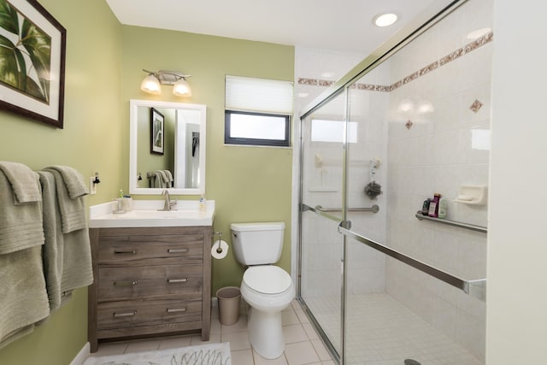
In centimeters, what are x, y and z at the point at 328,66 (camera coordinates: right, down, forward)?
(54, -114, 235)

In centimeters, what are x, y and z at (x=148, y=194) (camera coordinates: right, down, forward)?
(-109, 10, 209)

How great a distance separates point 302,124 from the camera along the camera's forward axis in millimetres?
2287

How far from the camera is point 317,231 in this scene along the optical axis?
212 centimetres

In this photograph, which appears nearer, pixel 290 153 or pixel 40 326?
pixel 40 326

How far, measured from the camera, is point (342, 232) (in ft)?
5.22

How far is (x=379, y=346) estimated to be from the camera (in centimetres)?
154

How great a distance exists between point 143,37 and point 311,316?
2743 millimetres

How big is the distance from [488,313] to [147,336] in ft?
6.47

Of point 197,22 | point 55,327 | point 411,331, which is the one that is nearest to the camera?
point 55,327

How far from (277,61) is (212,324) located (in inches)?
92.3

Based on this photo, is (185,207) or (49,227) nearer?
(49,227)

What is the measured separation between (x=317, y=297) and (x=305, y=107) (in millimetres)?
1697

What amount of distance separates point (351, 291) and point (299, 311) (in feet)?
2.15

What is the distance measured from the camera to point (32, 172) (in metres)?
0.97

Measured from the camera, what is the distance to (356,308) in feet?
5.70

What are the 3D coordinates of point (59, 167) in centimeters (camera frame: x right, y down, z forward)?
(-102, -7, 115)

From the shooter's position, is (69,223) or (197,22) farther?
(197,22)

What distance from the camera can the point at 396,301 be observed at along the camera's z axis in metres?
1.76

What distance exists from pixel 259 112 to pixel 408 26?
1429 millimetres

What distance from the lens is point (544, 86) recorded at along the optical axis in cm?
42

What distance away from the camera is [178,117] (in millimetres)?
2119

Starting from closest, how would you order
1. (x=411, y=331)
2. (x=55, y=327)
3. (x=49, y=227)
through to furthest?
(x=49, y=227), (x=55, y=327), (x=411, y=331)
